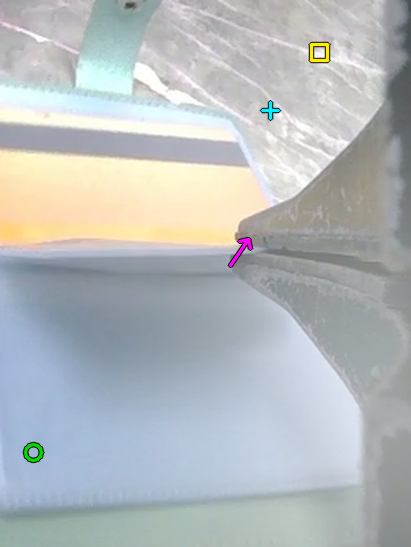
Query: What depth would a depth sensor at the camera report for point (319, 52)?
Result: Roughly 13.1 inches.
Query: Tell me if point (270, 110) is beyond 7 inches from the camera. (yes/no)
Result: Yes.
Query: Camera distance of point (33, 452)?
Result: Roughly 5.6 inches.
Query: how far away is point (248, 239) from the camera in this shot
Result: Roughly 5.3 inches.
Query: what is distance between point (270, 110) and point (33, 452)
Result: Roughly 7.2 inches.
